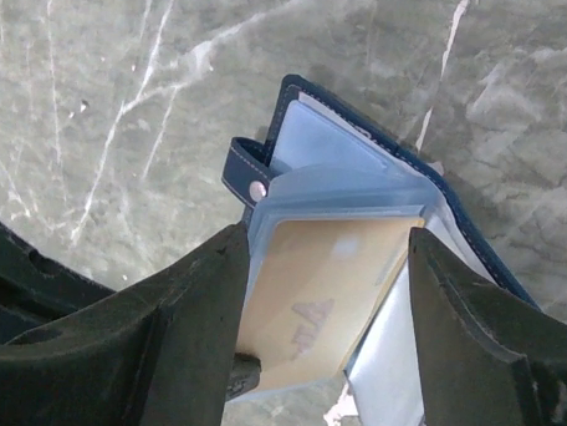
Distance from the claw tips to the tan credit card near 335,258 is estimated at 2.9 centimeters.
